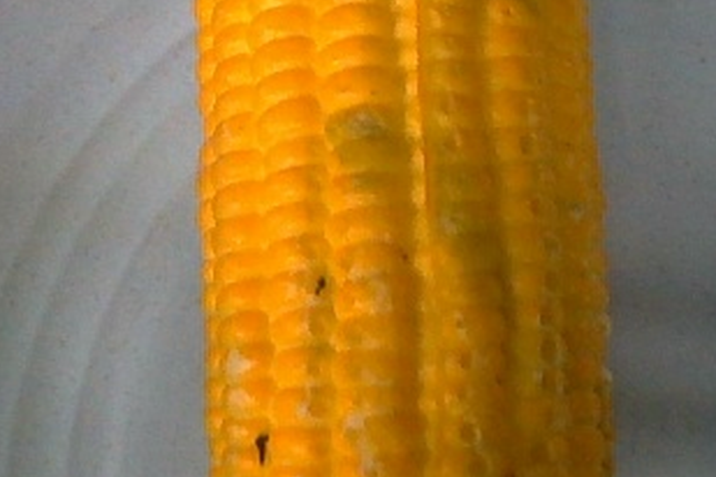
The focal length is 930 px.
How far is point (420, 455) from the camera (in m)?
0.088
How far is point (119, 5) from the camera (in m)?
0.127
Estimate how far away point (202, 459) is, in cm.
13.3
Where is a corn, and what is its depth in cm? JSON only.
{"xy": [408, 417], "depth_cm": 8.9}
